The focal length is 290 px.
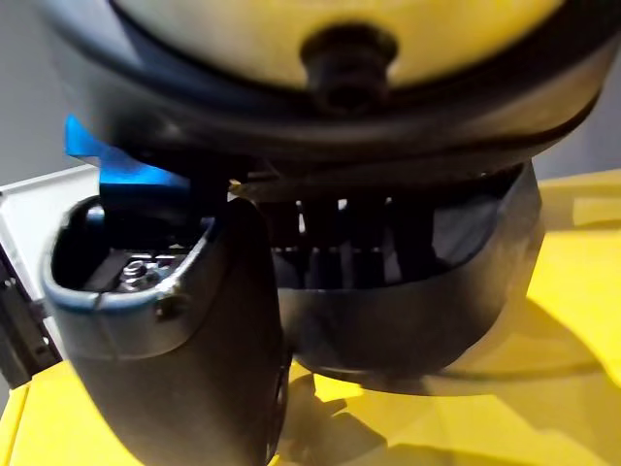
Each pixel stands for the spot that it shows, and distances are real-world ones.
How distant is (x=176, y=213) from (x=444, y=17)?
0.191 feet

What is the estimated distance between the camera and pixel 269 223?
0.336ft

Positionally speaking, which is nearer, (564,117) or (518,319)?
(564,117)

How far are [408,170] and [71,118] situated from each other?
77 mm

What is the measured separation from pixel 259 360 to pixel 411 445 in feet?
0.178

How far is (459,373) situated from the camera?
10.2 cm

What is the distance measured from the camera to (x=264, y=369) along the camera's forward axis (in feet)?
0.253

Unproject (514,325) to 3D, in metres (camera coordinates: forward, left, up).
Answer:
(0.110, -0.074, -0.033)

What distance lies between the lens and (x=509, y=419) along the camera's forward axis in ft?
0.279

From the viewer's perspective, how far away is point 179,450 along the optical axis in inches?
2.51

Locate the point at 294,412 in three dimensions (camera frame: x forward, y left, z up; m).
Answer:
(0.105, 0.008, -0.062)

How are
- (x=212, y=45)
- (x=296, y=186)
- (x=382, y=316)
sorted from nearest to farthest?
(x=212, y=45)
(x=296, y=186)
(x=382, y=316)

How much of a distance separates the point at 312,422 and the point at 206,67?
0.348 feet

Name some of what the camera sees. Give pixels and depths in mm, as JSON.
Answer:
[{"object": "housing", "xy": [416, 302], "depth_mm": 104}]

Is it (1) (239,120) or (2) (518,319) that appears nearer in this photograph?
(1) (239,120)

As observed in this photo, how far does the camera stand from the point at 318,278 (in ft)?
0.361

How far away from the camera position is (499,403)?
9.0 centimetres

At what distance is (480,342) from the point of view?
0.106 meters
